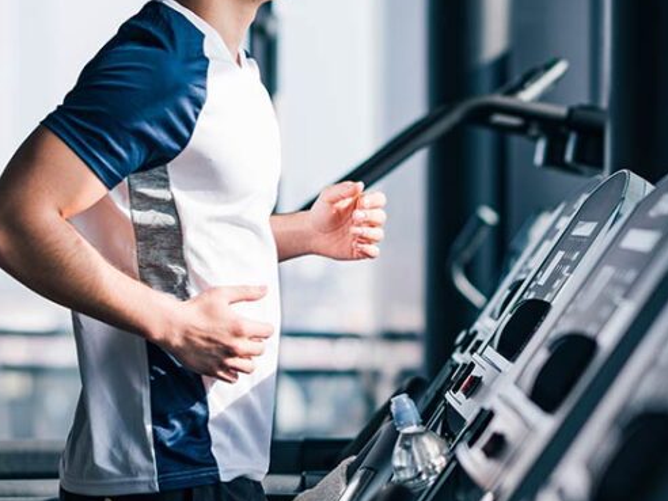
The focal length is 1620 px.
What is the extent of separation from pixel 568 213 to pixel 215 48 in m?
0.55

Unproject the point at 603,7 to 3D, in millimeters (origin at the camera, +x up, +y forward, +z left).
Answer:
(954, 6331, -1059)

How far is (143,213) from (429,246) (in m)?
3.96

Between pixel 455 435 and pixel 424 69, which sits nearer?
pixel 455 435

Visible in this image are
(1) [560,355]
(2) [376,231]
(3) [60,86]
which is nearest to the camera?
(1) [560,355]

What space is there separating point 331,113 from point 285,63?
1.11ft

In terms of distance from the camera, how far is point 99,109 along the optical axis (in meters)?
1.77

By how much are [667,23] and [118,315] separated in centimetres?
146

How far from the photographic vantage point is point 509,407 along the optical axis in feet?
4.54

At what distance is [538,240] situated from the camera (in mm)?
2207

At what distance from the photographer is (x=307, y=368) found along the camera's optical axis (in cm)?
705

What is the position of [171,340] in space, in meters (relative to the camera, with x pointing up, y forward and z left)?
(-0.10, 1.80, 0.18)

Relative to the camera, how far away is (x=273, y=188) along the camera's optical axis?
1938mm

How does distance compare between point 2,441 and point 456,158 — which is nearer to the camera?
point 2,441

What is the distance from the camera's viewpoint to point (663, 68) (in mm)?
2895

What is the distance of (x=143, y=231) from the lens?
1.87 m

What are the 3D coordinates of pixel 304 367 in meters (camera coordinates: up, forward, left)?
(-0.51, 7.05, 0.13)

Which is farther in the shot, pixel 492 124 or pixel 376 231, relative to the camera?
pixel 492 124

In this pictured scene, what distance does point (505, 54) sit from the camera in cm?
564

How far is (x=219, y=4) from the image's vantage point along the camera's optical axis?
201 centimetres

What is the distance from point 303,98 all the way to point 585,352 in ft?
19.8

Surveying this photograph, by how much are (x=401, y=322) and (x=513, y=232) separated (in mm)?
1151

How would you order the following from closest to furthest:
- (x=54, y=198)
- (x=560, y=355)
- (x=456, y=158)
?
(x=560, y=355)
(x=54, y=198)
(x=456, y=158)
